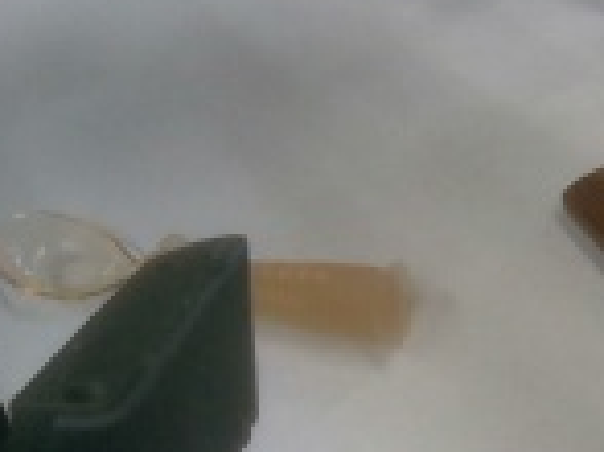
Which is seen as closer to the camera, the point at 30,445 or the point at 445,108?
the point at 30,445

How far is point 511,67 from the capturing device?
285mm

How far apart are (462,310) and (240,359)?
0.450 feet

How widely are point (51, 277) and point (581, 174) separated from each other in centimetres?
16.1

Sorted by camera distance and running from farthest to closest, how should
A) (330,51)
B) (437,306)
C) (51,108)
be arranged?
(51,108), (330,51), (437,306)

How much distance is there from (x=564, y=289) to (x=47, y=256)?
160 millimetres

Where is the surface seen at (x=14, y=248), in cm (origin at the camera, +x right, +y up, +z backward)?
(-8.5, -0.7, -28.8)

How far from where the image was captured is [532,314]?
217 millimetres

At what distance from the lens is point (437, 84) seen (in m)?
0.290

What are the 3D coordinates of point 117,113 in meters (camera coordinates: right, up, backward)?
(-0.064, 0.040, -0.334)

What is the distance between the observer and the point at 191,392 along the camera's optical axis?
0.274 ft

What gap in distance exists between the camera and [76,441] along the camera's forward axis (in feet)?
0.228

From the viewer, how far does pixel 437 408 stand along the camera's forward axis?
208 mm

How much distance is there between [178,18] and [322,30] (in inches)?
2.64

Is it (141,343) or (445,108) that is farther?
(445,108)

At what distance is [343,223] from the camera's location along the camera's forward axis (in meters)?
0.260

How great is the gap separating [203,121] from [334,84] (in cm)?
4.7

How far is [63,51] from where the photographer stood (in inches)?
14.77

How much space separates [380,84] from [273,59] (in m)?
0.048

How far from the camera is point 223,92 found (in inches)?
12.74

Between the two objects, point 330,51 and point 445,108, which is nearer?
point 445,108

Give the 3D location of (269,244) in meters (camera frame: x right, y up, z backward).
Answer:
(-0.008, -0.005, -0.264)

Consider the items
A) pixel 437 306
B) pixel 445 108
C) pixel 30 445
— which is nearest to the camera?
pixel 30 445
